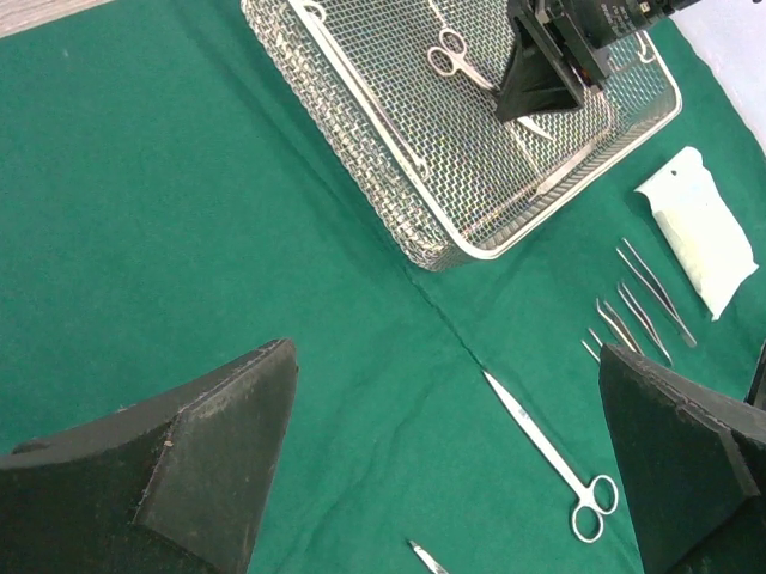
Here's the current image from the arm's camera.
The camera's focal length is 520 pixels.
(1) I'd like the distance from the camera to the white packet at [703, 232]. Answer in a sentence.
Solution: I'd say 536 mm.
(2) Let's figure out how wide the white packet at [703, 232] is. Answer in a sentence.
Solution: I'd say 72 mm.
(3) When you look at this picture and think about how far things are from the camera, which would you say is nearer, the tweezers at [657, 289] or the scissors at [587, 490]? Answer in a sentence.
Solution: The scissors is the nearer one.
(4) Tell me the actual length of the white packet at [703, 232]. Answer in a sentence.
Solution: It's 155 mm long.
